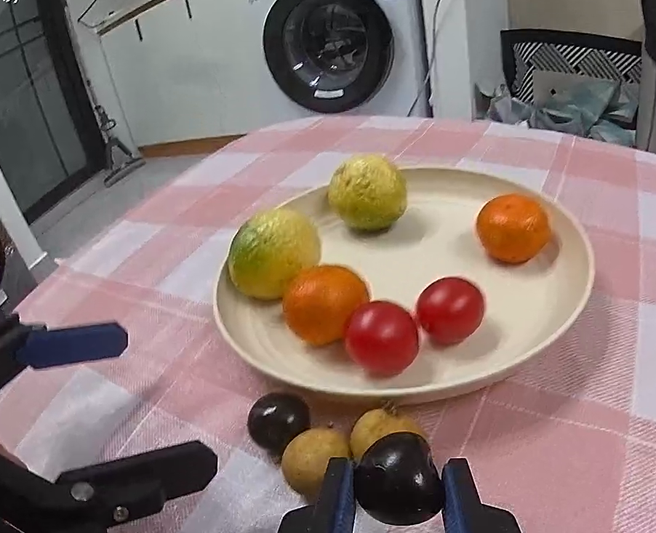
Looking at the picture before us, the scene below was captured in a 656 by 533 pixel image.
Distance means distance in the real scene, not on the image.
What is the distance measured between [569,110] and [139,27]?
190.4 centimetres

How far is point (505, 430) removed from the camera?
0.155 m

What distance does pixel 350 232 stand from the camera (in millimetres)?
292

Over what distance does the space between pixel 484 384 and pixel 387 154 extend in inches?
11.67

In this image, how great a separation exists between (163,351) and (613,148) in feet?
1.364

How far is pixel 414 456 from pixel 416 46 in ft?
4.411

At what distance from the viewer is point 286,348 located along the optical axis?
0.216m

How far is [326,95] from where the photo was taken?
1.402 m

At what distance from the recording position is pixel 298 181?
0.395m

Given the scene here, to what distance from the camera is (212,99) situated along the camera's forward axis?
186.2 cm

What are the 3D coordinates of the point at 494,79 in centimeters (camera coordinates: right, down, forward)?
(54.9, -69.1, 141.1)

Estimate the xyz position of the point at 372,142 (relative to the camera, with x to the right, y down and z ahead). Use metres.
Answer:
(0.042, -0.128, 0.443)

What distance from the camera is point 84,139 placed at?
213.0 centimetres

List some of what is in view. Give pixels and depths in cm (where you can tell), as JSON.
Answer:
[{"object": "washing machine", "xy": [347, 45], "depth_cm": 148.4}, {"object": "dark plum", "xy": [279, 421], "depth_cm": 16.2}, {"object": "cream plate", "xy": [565, 299]}]

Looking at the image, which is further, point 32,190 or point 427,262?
point 32,190

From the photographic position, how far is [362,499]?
104 mm

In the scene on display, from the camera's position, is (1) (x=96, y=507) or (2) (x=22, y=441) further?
(2) (x=22, y=441)

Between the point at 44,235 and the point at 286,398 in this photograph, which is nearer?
the point at 286,398
